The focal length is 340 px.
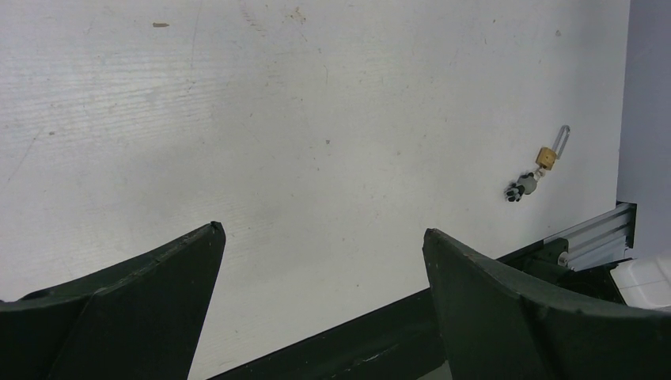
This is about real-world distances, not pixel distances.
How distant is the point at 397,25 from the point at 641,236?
0.66m

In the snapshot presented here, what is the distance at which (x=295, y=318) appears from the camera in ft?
1.29

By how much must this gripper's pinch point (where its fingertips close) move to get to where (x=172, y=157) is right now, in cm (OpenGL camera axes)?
(-14.1, 5.1, -16.1)

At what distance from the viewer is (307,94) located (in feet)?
1.16

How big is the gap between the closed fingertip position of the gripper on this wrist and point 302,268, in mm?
247

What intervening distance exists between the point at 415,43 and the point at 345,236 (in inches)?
9.43

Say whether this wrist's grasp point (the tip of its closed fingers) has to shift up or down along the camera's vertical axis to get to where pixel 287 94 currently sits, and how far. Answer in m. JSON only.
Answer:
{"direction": "up", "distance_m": 0.117}

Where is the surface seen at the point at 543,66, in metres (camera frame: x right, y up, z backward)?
(0.305, 0.186, -0.493)

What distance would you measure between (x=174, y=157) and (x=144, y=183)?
0.112 feet

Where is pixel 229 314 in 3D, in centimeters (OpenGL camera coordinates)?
(-11.0, -12.6, -35.9)

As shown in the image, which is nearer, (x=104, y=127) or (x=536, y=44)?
(x=104, y=127)

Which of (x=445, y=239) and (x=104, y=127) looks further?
(x=104, y=127)

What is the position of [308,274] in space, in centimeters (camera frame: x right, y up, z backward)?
(-2.8, -9.1, -39.0)

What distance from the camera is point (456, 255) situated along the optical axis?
0.361ft

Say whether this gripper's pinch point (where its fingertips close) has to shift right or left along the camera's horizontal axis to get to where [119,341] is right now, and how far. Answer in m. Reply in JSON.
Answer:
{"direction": "left", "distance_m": 0.046}

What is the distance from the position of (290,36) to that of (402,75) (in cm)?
13.7

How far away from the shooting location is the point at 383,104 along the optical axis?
393 millimetres

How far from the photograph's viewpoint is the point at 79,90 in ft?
0.90

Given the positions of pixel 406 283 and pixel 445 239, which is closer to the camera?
pixel 445 239

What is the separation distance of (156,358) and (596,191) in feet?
2.40

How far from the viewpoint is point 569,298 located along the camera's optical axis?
7.5 centimetres

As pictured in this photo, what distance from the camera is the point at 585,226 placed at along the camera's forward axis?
2.008 feet

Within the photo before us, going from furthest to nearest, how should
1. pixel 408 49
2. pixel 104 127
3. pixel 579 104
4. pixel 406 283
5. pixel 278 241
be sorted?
pixel 579 104
pixel 406 283
pixel 408 49
pixel 278 241
pixel 104 127

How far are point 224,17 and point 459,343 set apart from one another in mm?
321

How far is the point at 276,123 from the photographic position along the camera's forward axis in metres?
0.34

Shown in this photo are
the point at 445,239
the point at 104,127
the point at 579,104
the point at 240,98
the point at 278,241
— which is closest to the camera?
the point at 445,239

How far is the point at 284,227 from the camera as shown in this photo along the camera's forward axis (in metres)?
0.37
